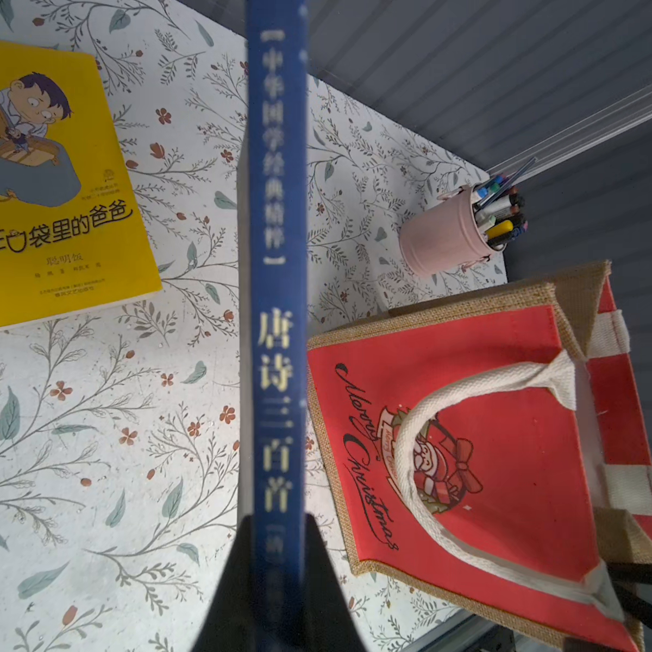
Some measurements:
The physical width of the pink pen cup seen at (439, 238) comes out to 10.8cm.
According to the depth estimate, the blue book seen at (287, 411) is 6.0cm from the camera.
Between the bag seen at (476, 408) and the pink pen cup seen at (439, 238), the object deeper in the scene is the pink pen cup.
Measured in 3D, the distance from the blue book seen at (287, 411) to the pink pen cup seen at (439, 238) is 52.6cm.
